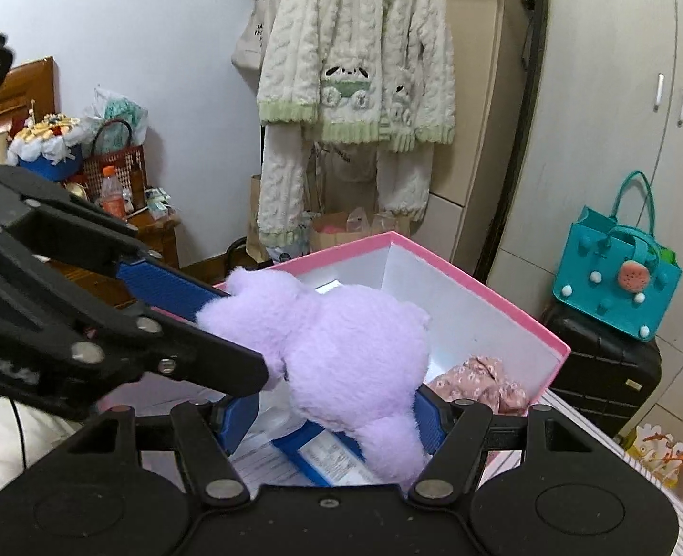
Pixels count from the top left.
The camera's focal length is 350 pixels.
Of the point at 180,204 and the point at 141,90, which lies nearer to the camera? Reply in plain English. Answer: Of the point at 180,204 and the point at 141,90, the camera is closer to the point at 141,90.
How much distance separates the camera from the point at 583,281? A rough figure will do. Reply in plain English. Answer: Along the camera's viewing axis, the point at 583,281 is 26 inches out.
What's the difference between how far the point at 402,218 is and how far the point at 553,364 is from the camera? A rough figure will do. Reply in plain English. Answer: From the camera, the point at 402,218 is more distant than the point at 553,364 by 36 inches.
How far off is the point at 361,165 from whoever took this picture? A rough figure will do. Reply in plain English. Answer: Looking through the camera, the point at 361,165 is about 50 inches away.
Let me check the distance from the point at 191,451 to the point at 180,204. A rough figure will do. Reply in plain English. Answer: Measured point to point, the point at 191,451 and the point at 180,204 are 55 inches apart.
